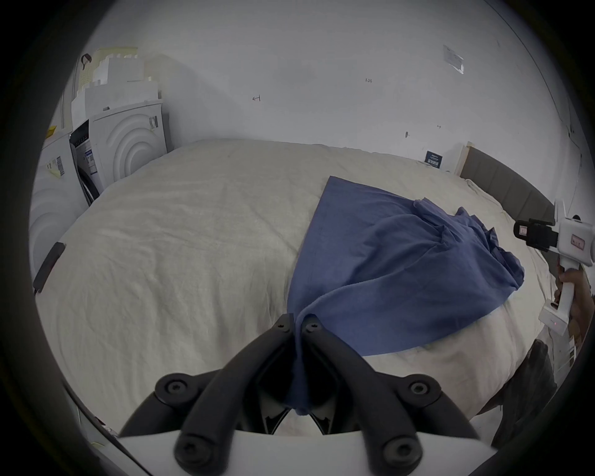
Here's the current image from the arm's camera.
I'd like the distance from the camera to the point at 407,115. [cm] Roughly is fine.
Depth: 82 cm.

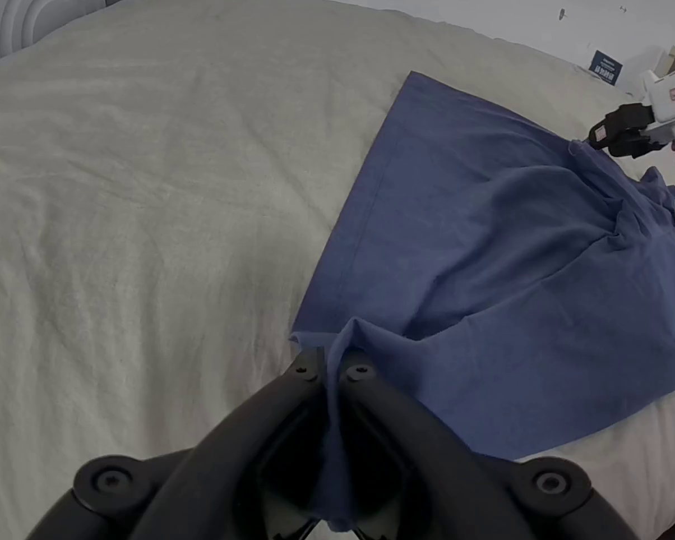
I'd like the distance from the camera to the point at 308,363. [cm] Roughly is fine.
Depth: 10 cm.

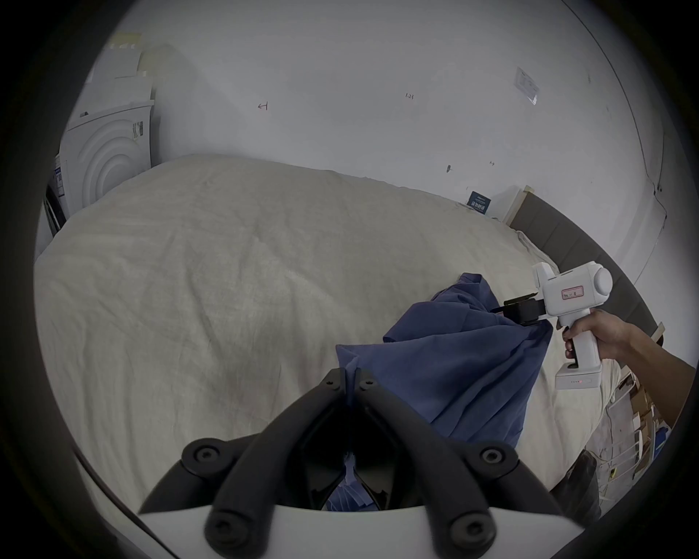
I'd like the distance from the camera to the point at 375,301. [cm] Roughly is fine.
Depth: 29 cm.

